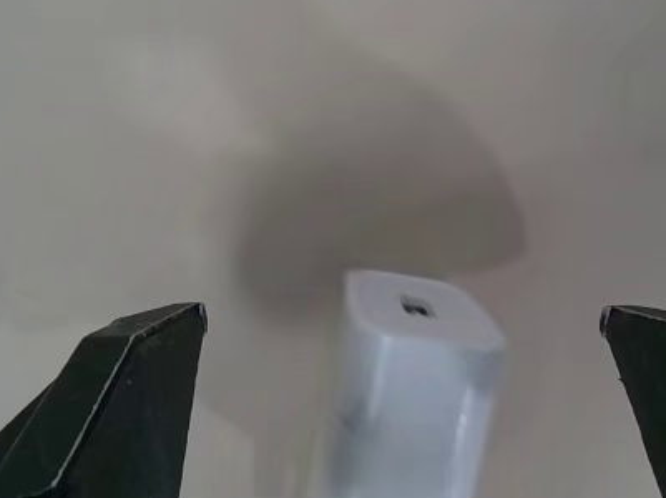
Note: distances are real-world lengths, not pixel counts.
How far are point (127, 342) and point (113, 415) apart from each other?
0.035ft

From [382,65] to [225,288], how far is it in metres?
0.05

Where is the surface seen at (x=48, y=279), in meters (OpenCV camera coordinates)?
(-0.054, 0.006, 0.125)

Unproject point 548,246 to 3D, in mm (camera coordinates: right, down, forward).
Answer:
(43, 0, 128)

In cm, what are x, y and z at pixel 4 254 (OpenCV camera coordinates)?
(-6.1, 0.1, 12.4)

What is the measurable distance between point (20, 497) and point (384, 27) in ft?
0.31

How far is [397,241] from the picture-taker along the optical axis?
12.7 centimetres

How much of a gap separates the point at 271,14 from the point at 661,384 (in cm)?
8.7

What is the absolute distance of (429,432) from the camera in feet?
0.31

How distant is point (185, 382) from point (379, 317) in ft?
0.10

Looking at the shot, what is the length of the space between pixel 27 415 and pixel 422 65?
0.287 feet

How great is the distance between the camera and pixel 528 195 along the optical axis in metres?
0.13

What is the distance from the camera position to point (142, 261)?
0.12 m

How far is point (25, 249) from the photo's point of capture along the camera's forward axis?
0.406 feet

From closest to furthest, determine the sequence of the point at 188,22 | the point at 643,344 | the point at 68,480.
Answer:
the point at 68,480, the point at 643,344, the point at 188,22

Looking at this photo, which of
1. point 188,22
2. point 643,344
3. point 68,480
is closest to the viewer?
point 68,480

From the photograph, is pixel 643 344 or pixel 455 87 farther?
pixel 455 87

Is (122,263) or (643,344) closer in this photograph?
(643,344)

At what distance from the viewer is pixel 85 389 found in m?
0.07

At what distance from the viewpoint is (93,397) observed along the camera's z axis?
0.07 meters

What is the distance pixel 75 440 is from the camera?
6.3 cm

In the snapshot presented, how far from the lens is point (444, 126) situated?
123mm
